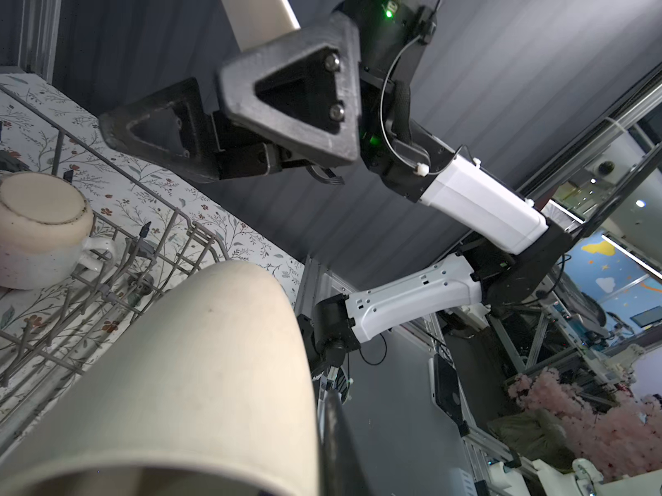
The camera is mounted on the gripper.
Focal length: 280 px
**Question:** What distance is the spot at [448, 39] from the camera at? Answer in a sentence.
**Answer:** The spot at [448, 39] sits 0.53 m from the camera.

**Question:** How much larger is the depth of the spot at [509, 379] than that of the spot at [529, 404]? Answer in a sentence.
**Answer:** The additional distance from the camera to the spot at [509, 379], beyond the spot at [529, 404], is 0.43 m.

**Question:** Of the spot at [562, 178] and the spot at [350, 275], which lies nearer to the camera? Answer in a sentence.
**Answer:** Of the spot at [562, 178] and the spot at [350, 275], nearest the camera position is the spot at [562, 178].

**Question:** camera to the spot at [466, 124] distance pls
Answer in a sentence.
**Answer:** The spot at [466, 124] is at a depth of 0.60 m.

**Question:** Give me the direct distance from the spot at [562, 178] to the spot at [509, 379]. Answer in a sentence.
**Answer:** The segment joining the spot at [562, 178] and the spot at [509, 379] has a length of 2.95 m.

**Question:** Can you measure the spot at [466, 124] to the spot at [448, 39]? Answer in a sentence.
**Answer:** The 3D distance between the spot at [466, 124] and the spot at [448, 39] comes to 0.15 m.

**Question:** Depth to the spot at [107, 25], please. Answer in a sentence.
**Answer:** The spot at [107, 25] is at a depth of 0.54 m.

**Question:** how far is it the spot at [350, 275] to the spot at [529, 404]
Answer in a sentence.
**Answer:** Between the spot at [350, 275] and the spot at [529, 404], the distance is 2.59 m.

